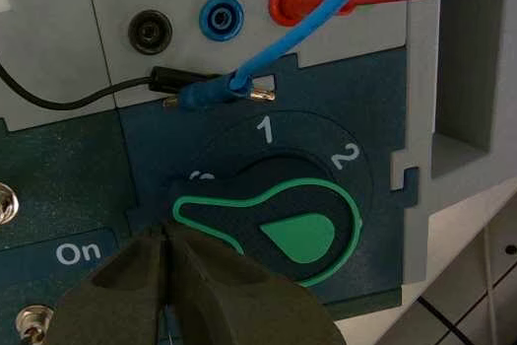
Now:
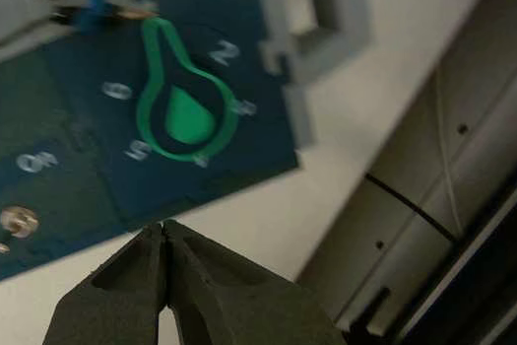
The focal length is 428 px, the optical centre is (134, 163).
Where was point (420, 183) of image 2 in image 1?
[458, 300]
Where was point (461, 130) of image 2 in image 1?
[509, 250]
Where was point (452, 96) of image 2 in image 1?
[506, 213]
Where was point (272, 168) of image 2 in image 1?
[370, 302]
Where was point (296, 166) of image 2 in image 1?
[400, 303]
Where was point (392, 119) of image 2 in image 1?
[467, 240]
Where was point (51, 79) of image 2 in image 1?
[122, 154]
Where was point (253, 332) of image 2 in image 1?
on the gripper
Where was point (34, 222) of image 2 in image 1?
hidden
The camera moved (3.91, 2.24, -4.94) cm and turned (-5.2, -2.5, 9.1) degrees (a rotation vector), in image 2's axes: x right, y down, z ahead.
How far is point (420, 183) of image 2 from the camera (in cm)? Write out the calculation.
Match in image 1: (458, 300)
Lens distortion: small
With the camera's turn undone = (458, 300) rotated by (5.2, 2.5, -9.1) degrees = (497, 208)
Shift in x = 497 − 420 = 77 px
Pixels from centre = 497 − 134 = 363 px
Depth = (focal length × move right − pixels from centre × move ahead) / shift = (428 × 3.91 − 363 × (-4.94)) / 77 = (1673.48 − (-1793.22)) / 77 = 3466.7 / 77 = 45.0 cm
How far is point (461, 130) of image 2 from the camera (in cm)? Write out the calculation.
Match in image 1: (509, 250)
Lens distortion: too large to triangulate
Estimated depth ≈ 42.3 cm
